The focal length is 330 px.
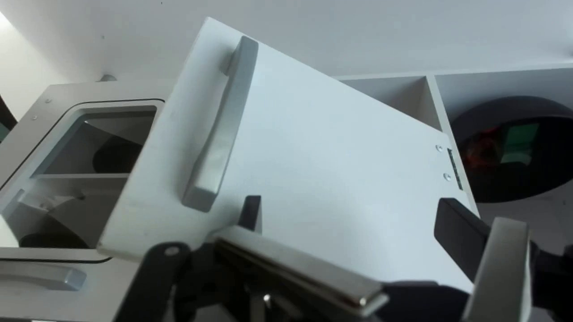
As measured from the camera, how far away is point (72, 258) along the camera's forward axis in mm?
288

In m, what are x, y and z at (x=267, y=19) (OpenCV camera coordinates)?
(-0.026, -0.182, 0.417)

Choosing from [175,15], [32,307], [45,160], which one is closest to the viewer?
[32,307]

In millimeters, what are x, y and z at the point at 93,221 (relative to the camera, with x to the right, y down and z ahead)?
(-200, 60, 337)

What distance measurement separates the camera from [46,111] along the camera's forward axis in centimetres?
42.5

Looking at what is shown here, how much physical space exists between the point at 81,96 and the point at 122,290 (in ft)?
0.950

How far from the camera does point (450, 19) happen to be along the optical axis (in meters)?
0.397

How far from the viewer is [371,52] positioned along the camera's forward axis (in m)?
0.438

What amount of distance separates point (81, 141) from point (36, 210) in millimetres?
99

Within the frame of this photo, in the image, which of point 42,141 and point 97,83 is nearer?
point 42,141

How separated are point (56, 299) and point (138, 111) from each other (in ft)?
0.740

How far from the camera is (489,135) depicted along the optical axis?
1.376 feet

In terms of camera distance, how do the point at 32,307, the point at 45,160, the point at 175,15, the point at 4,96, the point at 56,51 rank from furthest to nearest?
1. the point at 4,96
2. the point at 56,51
3. the point at 175,15
4. the point at 45,160
5. the point at 32,307

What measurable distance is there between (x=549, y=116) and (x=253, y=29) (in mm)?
367

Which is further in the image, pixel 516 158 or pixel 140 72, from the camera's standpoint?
pixel 140 72

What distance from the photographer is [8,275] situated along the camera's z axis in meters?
0.262

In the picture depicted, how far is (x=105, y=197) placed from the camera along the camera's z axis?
364mm

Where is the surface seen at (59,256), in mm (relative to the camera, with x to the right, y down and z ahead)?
(-203, 83, 291)

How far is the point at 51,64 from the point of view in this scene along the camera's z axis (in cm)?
50.2

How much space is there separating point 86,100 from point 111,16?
11.7cm

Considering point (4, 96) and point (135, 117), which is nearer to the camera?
point (135, 117)

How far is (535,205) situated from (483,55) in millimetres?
229

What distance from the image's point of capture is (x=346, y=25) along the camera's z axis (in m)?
0.414
